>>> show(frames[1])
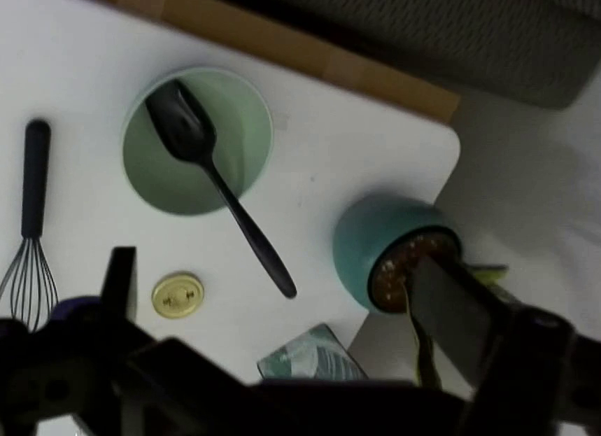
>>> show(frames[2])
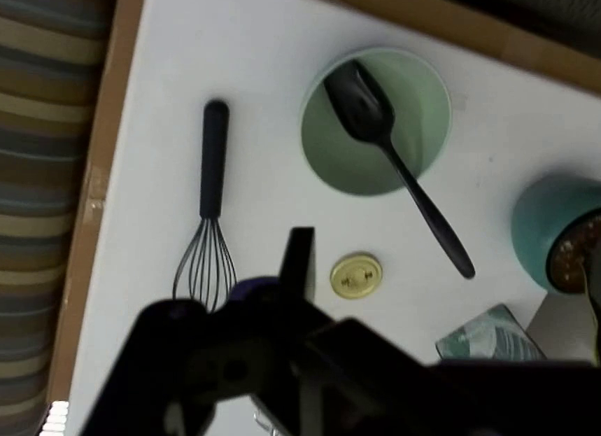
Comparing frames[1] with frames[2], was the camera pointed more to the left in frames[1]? no
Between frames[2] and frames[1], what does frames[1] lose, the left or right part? left
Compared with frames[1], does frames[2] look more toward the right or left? left
